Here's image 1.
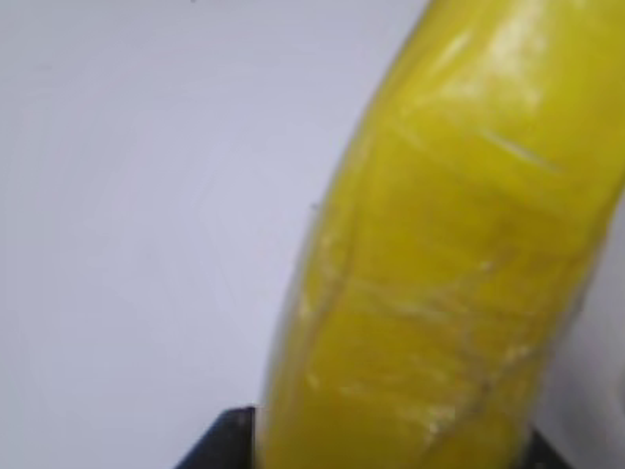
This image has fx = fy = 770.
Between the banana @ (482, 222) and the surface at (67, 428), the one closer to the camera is the banana @ (482, 222).
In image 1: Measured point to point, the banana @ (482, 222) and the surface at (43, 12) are 8.3 inches apart.
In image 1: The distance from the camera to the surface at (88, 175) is 9.7 inches.
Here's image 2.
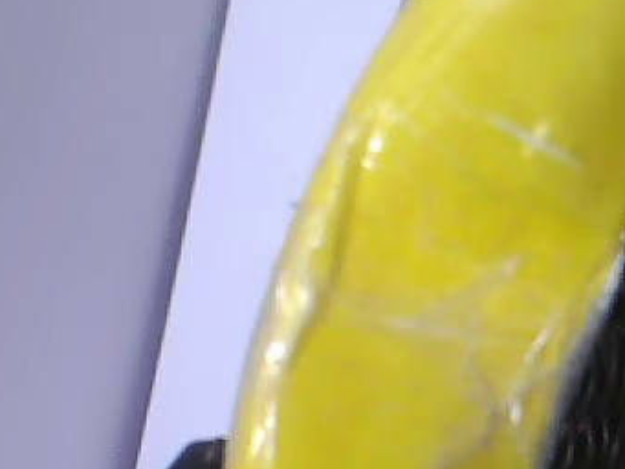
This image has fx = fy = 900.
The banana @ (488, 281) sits 3.4 inches from the camera.
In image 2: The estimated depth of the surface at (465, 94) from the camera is 3.4 inches.
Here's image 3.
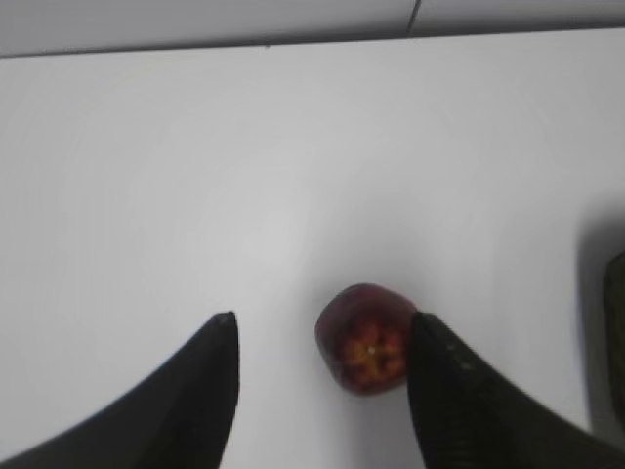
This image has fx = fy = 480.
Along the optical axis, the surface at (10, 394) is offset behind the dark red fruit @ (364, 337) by 2.9 inches.
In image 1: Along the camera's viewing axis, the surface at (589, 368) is 9.0 inches out.
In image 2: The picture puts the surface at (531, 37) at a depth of 3.4 inches.
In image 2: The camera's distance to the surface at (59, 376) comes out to 15.4 inches.
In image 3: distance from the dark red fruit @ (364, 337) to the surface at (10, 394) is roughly 10.6 inches
